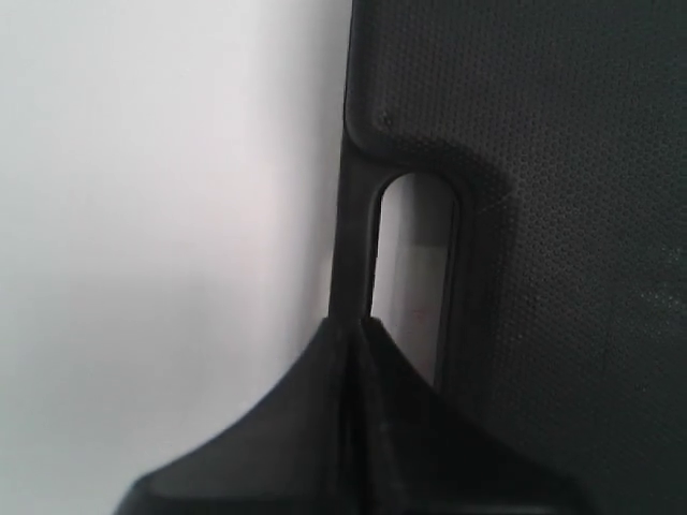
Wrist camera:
estimated depth of the surface at 620,441	0.153 metres
distance from camera to the surface at 229,311	0.210 metres
the surface at 337,159 distance to camera	0.201 metres
camera depth of the surface at 672,312	0.147 metres
the surface at 162,207 depth (from camera)	0.207 metres
the surface at 192,245 depth value	0.208 metres
